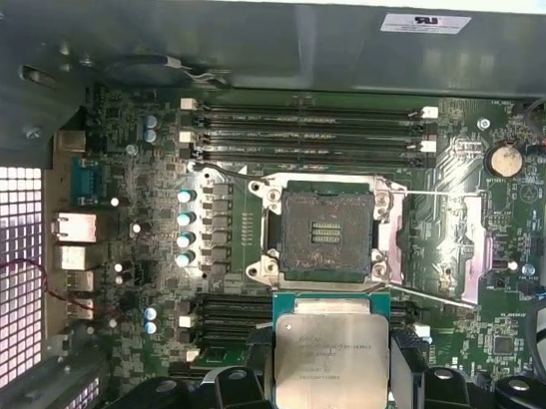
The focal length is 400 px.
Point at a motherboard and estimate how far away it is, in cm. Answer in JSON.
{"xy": [460, 183], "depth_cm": 25.9}
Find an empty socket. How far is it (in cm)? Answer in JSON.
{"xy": [323, 232], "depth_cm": 25.8}
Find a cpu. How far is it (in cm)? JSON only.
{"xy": [331, 358], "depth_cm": 14.4}
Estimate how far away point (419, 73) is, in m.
0.214
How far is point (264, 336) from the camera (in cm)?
14.1
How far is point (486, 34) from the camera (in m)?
0.153
